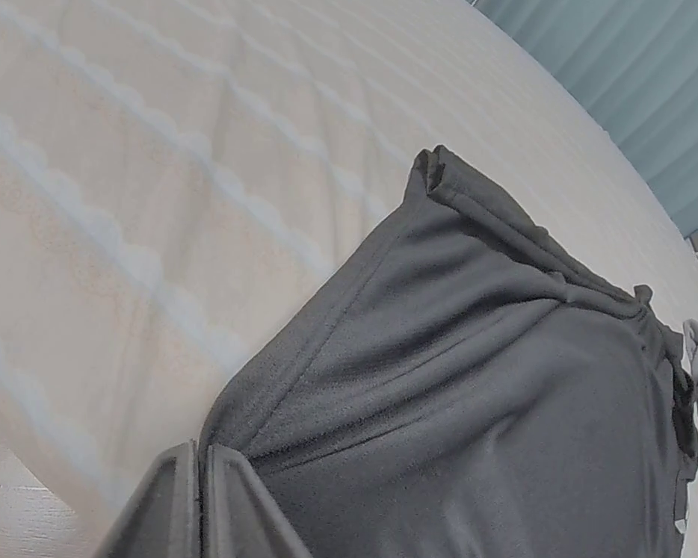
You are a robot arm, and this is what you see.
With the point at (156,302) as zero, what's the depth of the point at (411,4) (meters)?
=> 0.513 m
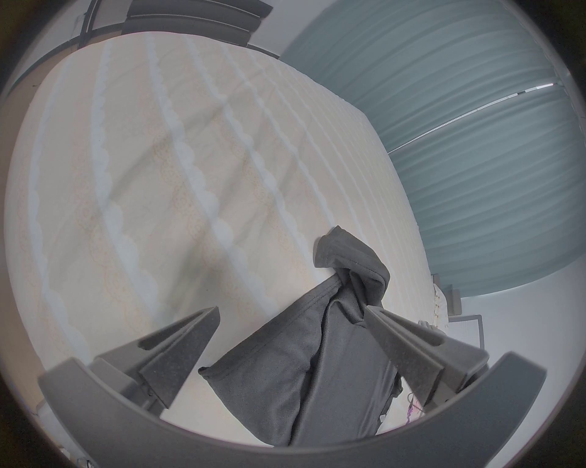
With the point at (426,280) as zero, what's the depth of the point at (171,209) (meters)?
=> -0.689 m
